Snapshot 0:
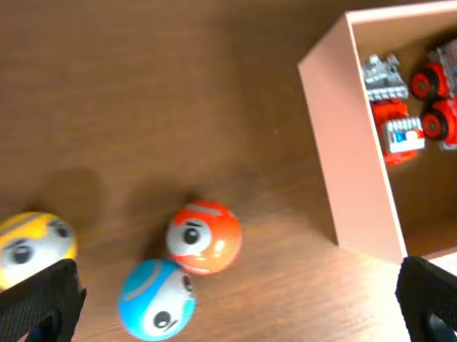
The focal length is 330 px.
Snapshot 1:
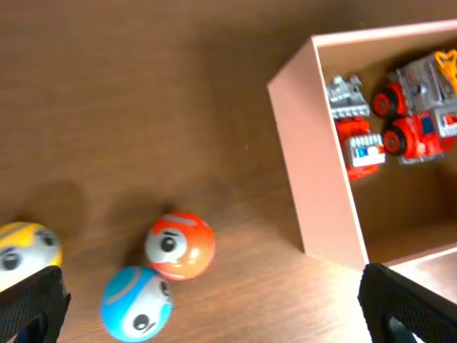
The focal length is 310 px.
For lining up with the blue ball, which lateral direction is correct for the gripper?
left
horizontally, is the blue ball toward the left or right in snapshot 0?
left
